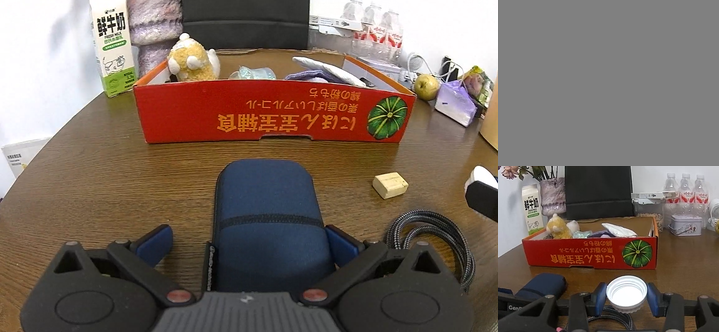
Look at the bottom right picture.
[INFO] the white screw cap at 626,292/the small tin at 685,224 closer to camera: white screw cap
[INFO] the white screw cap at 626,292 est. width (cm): 3
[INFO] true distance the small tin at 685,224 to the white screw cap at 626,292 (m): 0.45
